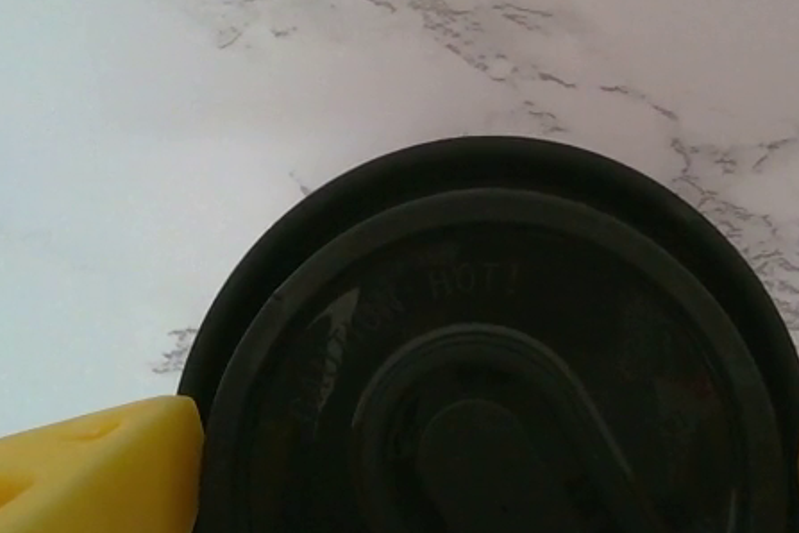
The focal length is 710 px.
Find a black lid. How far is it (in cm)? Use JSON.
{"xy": [490, 367], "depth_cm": 8.5}
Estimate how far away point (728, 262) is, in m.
0.09
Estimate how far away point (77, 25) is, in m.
0.19
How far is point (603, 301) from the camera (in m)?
0.09
